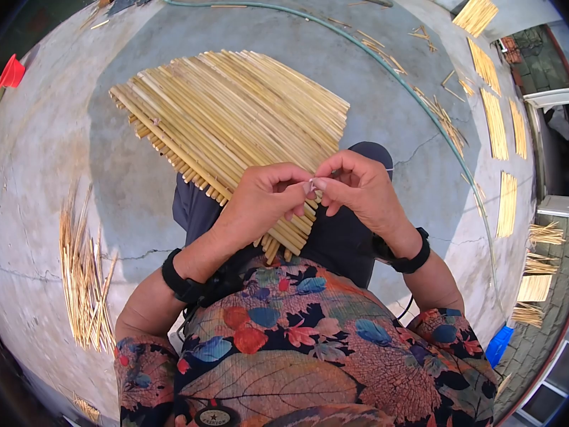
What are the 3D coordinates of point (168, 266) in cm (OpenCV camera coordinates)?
(-13.7, 6.2, 22.6)

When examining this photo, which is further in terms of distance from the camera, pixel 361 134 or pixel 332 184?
pixel 361 134

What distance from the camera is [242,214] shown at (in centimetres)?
20.8

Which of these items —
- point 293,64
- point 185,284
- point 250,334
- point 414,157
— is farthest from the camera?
point 414,157

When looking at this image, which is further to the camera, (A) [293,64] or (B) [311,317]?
(A) [293,64]

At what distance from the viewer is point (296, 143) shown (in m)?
0.451

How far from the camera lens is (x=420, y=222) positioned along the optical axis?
0.891 m

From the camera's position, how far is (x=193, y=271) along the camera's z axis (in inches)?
8.61

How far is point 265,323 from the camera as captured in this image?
212 mm

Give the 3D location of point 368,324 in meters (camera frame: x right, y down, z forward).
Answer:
(0.093, 0.123, 0.207)

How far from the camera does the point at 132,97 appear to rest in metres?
0.223

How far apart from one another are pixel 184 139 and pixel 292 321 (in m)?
0.272

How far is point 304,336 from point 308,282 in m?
0.096

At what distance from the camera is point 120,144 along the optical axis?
66.7 centimetres

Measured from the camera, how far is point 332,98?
27.00 inches

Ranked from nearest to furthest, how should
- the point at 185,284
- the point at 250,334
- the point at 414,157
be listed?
the point at 250,334 → the point at 185,284 → the point at 414,157

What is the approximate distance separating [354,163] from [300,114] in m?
0.352

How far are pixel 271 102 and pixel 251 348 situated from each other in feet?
1.563

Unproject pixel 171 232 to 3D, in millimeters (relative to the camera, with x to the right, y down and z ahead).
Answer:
(-424, 70, 741)

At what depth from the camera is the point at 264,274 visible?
0.991 feet

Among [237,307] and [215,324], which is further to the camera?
[237,307]

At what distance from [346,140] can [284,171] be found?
26.47 inches

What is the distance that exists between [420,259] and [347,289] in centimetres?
10.6
